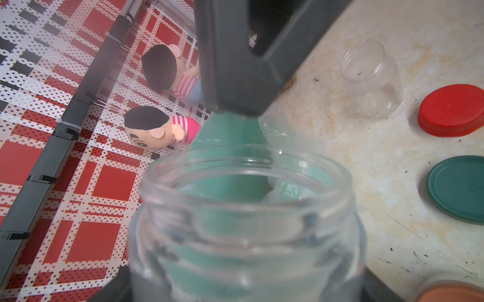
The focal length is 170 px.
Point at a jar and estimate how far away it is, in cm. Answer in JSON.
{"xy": [368, 69], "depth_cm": 26.3}
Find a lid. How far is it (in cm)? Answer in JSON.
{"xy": [444, 110], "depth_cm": 25.2}
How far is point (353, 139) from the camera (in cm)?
36.1
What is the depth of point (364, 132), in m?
0.350
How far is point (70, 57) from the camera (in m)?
0.392
